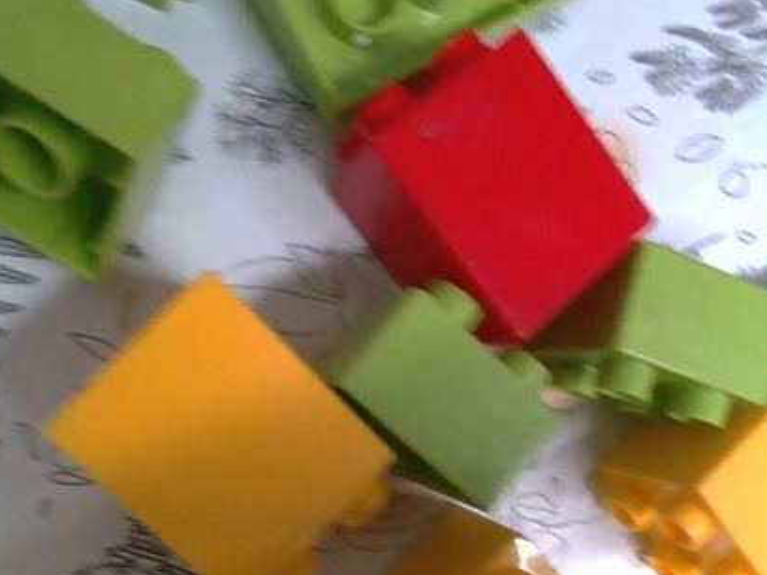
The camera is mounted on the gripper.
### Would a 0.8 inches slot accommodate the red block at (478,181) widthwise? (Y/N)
N.

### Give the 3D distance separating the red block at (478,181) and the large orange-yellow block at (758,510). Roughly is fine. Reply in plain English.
That's roughly 3 inches.

